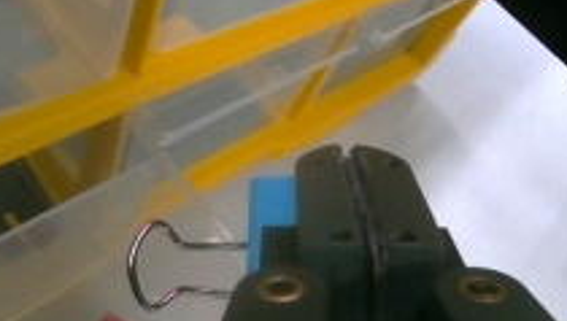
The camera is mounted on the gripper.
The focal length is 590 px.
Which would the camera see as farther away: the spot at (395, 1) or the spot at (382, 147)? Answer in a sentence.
The spot at (382, 147) lies farther out.
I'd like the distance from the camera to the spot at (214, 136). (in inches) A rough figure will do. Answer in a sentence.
It's 11 inches away.
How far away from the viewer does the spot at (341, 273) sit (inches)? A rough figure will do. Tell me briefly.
About 3 inches.
